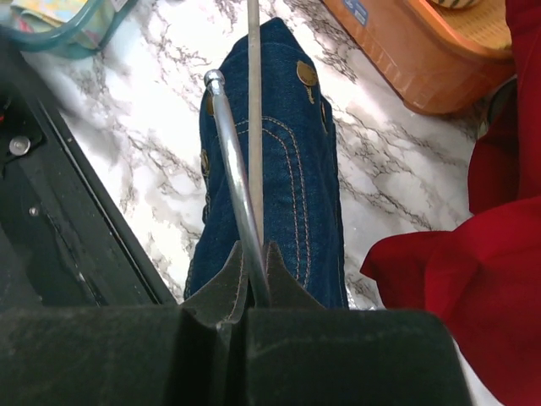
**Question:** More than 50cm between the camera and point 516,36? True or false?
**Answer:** False

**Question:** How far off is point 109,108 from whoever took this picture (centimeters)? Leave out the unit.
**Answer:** 48.7

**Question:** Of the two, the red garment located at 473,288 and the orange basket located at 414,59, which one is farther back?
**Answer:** orange basket

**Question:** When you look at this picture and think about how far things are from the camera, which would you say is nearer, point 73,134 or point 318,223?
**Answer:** point 318,223

